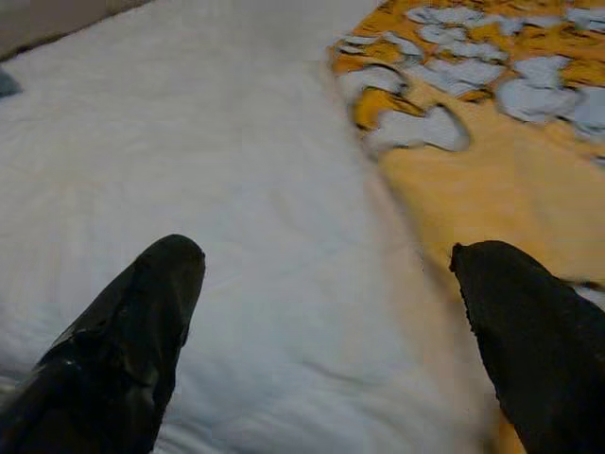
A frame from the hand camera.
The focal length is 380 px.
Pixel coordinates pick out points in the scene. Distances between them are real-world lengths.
[INFO] straight-line distance pixel (121, 136) to pixel (485, 167): 16.3 in.
[INFO] pixel (413, 177) → pixel (165, 357) length: 10.9 in.
[INFO] nearer of pixel (165, 357) and pixel (413, 177): Pixel (165, 357).
[INFO] pixel (407, 24) z-depth: 27.9 in.
[INFO] depth at pixel (498, 102): 18.2 in.
[INFO] pixel (485, 167) z distance from camera: 12.3 in.
[INFO] nearer to lens (pixel (430, 319) / pixel (121, 136)): Pixel (430, 319).
